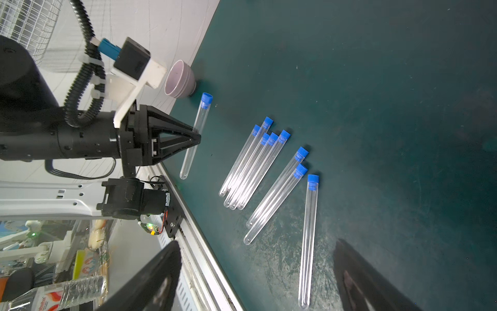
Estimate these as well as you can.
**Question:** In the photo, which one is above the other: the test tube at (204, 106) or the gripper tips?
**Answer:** The test tube at (204, 106) appears above the gripper tips in the photo.

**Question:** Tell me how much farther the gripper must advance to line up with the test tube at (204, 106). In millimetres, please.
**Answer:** Something like 208 mm.

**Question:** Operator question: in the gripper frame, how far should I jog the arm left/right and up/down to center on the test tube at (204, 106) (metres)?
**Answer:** Go 0.079 m left and 0.026 m up.

